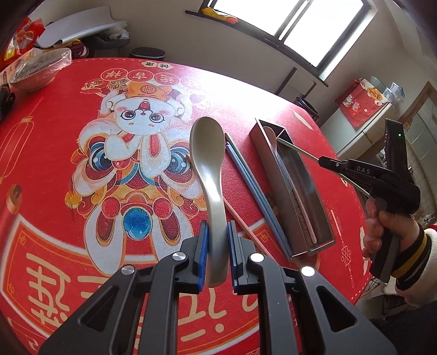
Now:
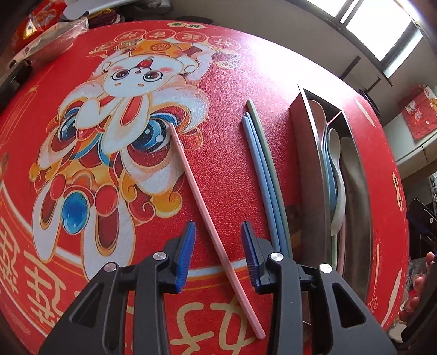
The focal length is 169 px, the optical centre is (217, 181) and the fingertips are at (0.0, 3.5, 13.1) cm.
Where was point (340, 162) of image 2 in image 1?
[290, 160]
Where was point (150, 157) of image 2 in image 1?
[182, 177]
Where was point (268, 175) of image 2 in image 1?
[251, 179]
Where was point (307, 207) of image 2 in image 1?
[275, 192]
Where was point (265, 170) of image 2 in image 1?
[248, 176]
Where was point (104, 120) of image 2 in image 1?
[135, 153]
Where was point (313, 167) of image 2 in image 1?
[274, 169]
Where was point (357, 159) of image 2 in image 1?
[300, 158]
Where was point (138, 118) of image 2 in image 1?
[162, 151]
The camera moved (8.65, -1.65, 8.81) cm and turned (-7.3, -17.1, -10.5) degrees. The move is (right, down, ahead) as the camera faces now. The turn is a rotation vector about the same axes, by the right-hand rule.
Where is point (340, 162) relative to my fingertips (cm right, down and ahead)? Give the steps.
In image 1: (290, 160)
Lens distortion: too large to triangulate
Depth: about 19.3 cm
Right of the camera: about 17.7 cm
Down from the camera: about -2.8 cm
Offset = (right, down, depth) - fingertips = (17.7, -2.8, 19.3) - (0.0, 3.5, 13.1) = (17.7, -6.3, 6.2) cm
Between the fingers? no
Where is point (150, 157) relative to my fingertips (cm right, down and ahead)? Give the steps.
In image 1: (182, 177)
Lens distortion: small
With the camera's turn undone = (182, 177) rotated by (7.3, 17.1, 10.5) degrees = (236, 154)
Shift in x = 236 - 150 = 86 px
Pixels from centre = 236 - 217 = 19 px
Depth = (focal length * move right - pixels from centre * move ahead) / shift = (169 * 8.65 - 19 * 8.81) / 86 = (1461.85 - 167.39) / 86 = 1294.46 / 86 = 15.1 cm
Right of the camera: about -6.4 cm
Down from the camera: about -2.3 cm
Offset = (right, down, depth) - fingertips = (-6.4, -2.3, 15.1) - (0.0, 3.5, 13.1) = (-6.4, -5.8, 2.0) cm
Between the fingers? no
